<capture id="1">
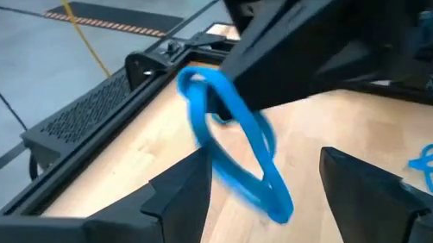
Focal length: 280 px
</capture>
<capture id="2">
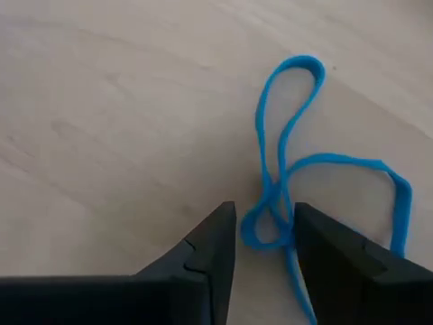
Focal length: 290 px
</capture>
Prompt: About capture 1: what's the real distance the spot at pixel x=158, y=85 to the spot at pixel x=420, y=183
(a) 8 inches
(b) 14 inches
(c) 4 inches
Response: (b) 14 inches

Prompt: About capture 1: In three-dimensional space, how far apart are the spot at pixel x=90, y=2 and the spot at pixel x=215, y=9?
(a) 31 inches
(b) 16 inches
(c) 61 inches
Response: (c) 61 inches

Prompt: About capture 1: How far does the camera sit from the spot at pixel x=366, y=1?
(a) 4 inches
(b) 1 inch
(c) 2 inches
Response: (a) 4 inches

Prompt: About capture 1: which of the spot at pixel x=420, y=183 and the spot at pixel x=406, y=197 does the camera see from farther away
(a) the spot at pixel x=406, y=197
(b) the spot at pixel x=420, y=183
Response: (b) the spot at pixel x=420, y=183

